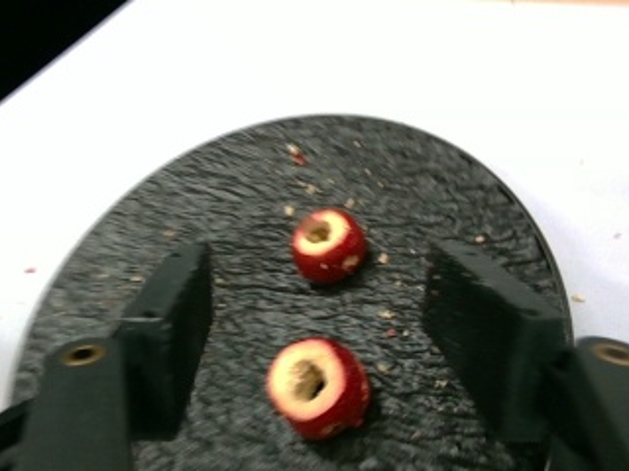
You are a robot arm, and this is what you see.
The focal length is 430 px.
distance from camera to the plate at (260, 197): 20.5 cm
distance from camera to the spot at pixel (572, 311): 15.1 cm
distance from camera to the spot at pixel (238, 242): 19.4 cm
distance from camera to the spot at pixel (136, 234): 20.7 cm
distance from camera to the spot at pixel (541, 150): 19.3 cm
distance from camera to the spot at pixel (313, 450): 13.5 cm
